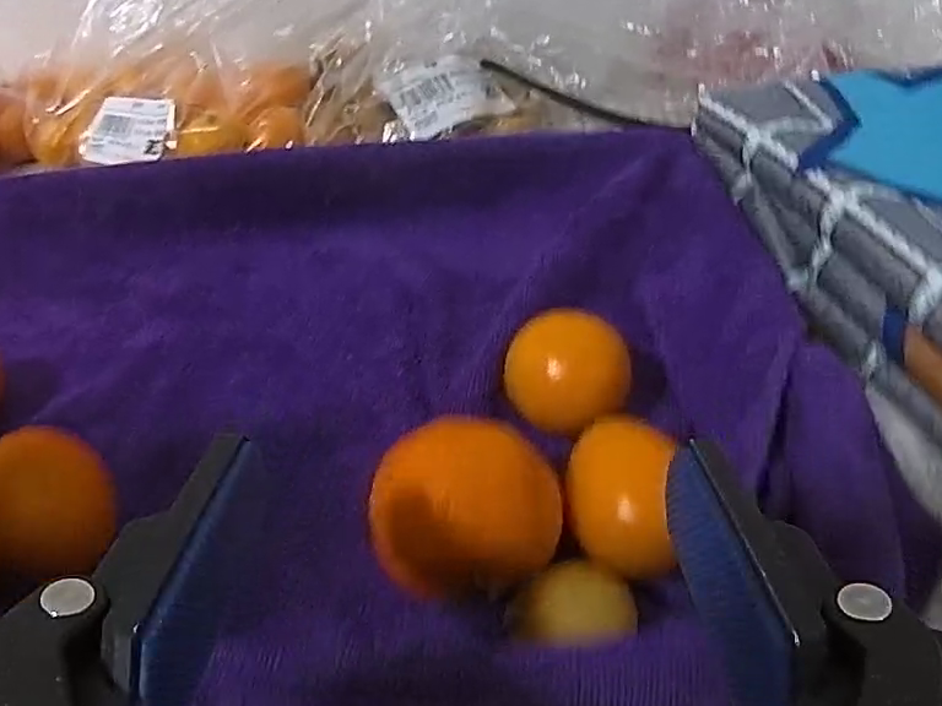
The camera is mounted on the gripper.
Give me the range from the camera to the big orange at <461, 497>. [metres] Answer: About 0.150 metres from the camera.
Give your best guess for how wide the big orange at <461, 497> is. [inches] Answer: My estimate is 1.6 inches.
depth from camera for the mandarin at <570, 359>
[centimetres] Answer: The depth is 19.4 centimetres.
